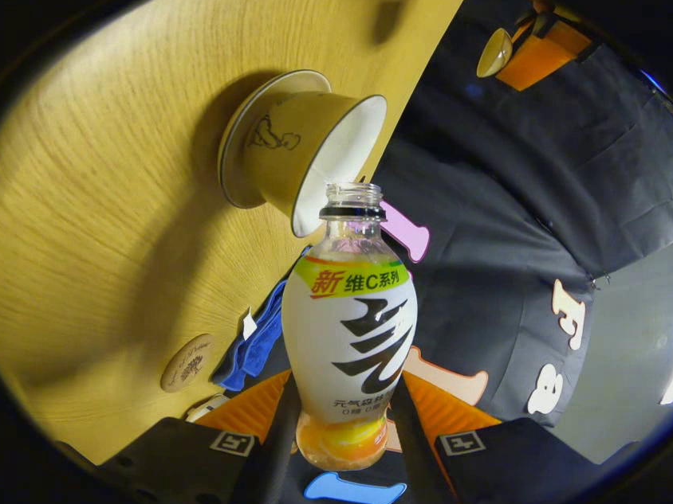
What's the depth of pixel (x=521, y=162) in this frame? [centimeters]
About 74.2 centimeters
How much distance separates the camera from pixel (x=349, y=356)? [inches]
About 3.1 inches
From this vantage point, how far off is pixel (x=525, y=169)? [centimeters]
About 74.5 centimeters
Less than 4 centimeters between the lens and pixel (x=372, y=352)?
No
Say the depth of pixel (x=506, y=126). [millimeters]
About 698 millimeters
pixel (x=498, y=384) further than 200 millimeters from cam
Yes
